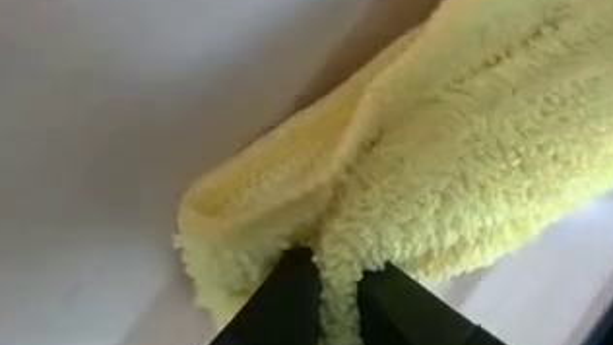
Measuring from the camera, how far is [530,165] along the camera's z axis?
0.12m

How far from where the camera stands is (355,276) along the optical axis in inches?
3.84

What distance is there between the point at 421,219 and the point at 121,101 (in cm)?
5.5

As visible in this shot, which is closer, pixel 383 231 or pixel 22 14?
pixel 22 14

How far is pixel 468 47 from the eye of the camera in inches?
4.76

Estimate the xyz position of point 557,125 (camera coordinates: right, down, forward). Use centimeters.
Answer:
(4.7, -0.9, 12.1)

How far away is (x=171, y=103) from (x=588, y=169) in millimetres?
82

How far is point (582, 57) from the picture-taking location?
0.13 m

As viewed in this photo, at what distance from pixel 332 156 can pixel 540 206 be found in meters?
0.04

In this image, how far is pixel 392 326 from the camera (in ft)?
0.25

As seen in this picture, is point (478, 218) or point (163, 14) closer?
point (163, 14)

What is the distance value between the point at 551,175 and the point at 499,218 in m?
0.01

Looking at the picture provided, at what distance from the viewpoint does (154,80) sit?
0.08m

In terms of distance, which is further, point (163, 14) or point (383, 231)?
point (383, 231)

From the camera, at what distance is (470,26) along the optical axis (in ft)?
0.39

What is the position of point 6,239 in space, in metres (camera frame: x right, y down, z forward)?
(-0.039, 0.009, 0.078)

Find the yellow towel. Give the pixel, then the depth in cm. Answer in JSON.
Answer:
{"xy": [536, 128], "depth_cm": 12.0}

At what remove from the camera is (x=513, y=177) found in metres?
0.12
